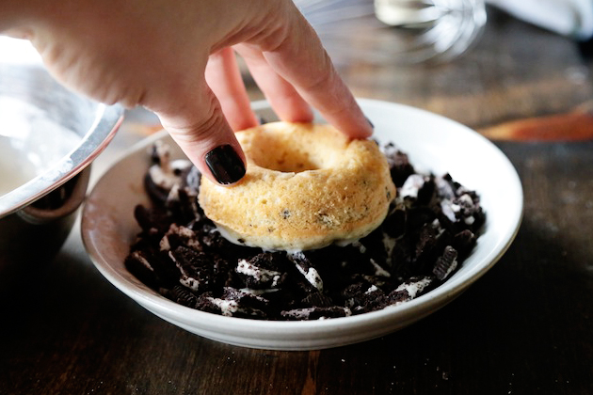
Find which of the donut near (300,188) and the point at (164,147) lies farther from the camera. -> the point at (164,147)
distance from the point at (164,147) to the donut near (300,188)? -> 0.108 metres
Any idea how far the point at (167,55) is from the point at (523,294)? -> 0.181 metres
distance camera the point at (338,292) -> 0.366 metres
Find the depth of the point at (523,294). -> 0.388 metres
